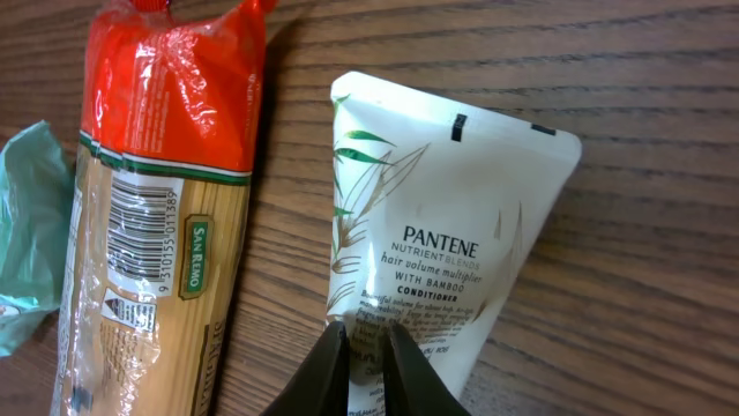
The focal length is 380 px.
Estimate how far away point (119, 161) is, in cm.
12.8
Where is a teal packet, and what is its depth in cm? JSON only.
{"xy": [37, 178], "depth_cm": 15.9}
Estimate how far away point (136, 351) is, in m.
0.14
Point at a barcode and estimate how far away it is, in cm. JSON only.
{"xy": [142, 220], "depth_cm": 13.1}
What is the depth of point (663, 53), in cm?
10.9
